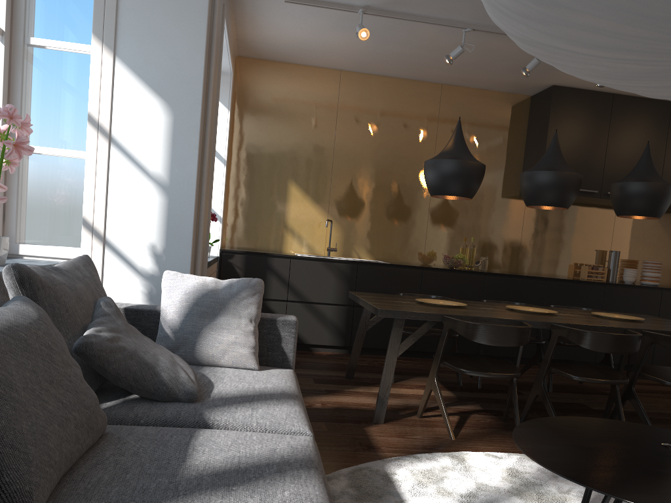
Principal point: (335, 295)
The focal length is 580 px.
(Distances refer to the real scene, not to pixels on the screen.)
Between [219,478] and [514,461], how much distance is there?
1.98m

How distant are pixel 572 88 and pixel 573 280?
6.26ft

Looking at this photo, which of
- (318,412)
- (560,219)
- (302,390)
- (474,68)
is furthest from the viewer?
(560,219)

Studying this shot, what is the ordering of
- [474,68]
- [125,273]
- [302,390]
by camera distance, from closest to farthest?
1. [125,273]
2. [302,390]
3. [474,68]

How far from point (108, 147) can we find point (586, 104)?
4.77 metres

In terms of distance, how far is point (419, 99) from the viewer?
6.04 meters

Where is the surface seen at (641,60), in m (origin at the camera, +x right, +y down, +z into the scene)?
(0.61, -0.47, 1.16)

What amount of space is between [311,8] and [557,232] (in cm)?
362

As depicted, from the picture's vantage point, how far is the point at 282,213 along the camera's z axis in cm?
596

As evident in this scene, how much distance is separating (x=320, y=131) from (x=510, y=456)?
13.1 feet

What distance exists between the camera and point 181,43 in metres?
2.99

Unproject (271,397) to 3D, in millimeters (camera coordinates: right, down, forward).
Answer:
(-244, 391, 2215)

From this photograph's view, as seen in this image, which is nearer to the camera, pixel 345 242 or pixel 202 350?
pixel 202 350

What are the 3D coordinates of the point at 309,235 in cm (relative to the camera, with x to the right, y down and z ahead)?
(-27, -62, 602)

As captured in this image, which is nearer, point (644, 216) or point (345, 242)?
point (644, 216)

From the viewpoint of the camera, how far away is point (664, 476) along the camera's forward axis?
5.30 ft

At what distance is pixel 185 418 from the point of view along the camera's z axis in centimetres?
190

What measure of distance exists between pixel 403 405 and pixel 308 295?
1.83 metres

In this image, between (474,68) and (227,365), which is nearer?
(227,365)

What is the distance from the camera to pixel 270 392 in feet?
7.47

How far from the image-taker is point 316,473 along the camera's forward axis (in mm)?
1581

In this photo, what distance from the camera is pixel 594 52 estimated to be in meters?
1.19

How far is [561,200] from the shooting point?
388 centimetres
